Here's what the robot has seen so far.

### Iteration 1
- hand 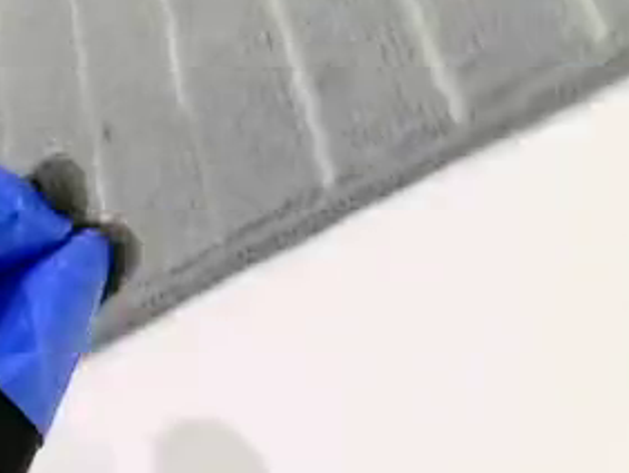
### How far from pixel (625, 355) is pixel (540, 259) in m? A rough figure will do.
around 0.02 meters

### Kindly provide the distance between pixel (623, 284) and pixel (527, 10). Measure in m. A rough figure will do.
around 0.05 meters


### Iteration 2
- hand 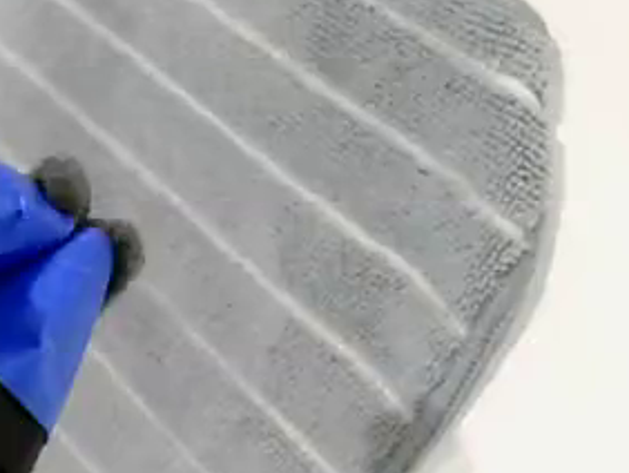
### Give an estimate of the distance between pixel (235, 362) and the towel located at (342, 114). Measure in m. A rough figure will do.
around 0.07 meters

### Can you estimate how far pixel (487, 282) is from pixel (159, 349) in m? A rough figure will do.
around 0.09 meters

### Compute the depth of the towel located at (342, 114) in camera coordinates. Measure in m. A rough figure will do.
around 0.25 meters

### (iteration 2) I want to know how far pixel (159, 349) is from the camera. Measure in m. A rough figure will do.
around 0.28 meters

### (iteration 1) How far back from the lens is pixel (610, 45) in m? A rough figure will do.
around 0.17 meters

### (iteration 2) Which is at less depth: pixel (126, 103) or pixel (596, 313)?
pixel (596, 313)

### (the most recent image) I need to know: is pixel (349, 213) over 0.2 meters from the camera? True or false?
true

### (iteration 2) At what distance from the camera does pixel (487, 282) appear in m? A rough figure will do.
around 0.24 meters

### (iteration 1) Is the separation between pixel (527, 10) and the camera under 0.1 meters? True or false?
false

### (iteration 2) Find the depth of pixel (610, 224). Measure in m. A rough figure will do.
around 0.22 meters

